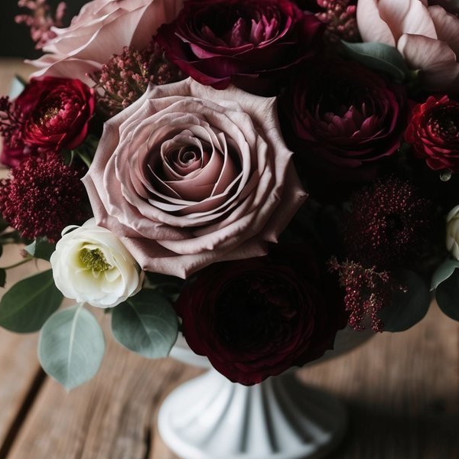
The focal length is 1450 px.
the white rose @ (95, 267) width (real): 41 mm
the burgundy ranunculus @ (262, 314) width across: 74 mm
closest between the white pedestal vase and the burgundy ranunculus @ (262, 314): the burgundy ranunculus
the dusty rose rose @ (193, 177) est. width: 91 mm
